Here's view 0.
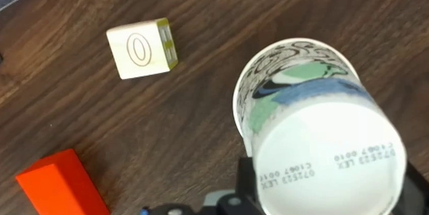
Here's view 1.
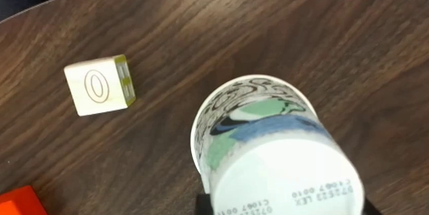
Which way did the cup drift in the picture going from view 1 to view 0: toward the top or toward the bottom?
Toward the top.
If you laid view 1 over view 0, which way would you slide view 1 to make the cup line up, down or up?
Up.
